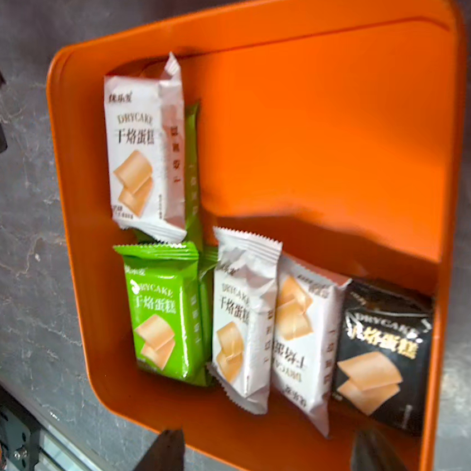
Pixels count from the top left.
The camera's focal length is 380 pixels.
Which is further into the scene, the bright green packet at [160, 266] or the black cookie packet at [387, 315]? Between the bright green packet at [160, 266] and the black cookie packet at [387, 315], the greater distance from the camera belongs to the bright green packet.
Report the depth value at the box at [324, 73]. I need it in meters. The box at [324, 73] has a depth from the camera of 0.180 m.
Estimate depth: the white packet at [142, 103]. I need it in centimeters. The distance from the camera to the white packet at [142, 103] is 19.7 cm.
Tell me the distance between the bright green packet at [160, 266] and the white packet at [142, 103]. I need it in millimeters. The bright green packet at [160, 266] and the white packet at [142, 103] sit about 83 mm from each other.
